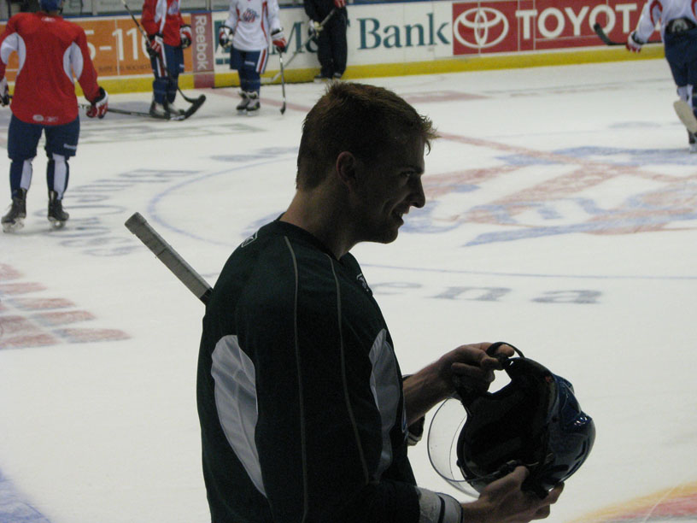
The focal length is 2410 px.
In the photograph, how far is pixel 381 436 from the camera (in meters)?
2.72

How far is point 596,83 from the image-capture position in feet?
85.5

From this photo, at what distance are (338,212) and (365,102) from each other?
146 millimetres

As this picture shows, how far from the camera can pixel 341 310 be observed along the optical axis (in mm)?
2656

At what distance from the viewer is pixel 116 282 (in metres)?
10.7

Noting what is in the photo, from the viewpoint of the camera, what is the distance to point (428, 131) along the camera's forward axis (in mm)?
3049

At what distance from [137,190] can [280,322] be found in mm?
12961

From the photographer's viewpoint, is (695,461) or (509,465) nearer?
(509,465)

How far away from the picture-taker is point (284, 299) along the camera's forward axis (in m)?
2.63

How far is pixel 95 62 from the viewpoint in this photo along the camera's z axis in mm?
25234

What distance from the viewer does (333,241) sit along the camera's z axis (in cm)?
296

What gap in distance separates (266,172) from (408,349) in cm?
814

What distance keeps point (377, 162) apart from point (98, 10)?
22565 mm

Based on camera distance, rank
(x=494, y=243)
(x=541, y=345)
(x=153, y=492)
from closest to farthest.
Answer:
(x=153, y=492), (x=541, y=345), (x=494, y=243)

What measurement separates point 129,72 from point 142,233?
22.3 metres

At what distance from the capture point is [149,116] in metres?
22.4

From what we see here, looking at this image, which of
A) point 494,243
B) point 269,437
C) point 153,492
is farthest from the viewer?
point 494,243

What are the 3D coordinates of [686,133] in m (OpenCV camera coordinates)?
(2.63, -0.99, 18.77)

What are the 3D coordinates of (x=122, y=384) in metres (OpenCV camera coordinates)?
(-0.73, 0.40, 7.82)

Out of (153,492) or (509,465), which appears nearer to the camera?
(509,465)

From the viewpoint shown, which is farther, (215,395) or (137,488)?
(137,488)

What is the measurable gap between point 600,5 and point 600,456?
2384 cm

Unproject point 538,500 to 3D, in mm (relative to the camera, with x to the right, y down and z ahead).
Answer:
(234, 295, 2975)
